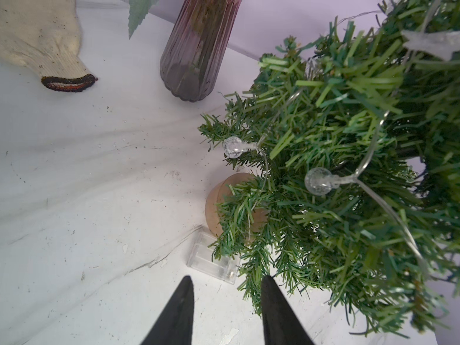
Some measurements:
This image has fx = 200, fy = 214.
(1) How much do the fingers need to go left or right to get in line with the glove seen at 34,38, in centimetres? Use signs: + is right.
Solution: -28.1
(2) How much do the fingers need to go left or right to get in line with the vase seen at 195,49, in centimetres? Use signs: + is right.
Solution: -5.2
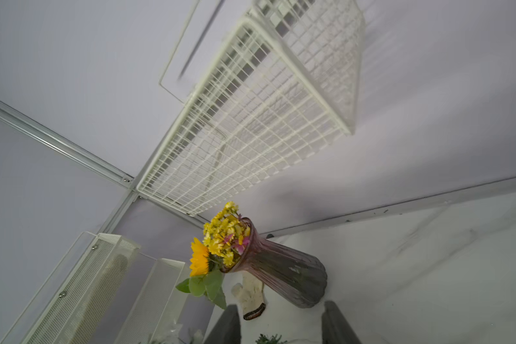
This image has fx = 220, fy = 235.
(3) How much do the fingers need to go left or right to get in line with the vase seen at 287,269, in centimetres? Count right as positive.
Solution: 1.5
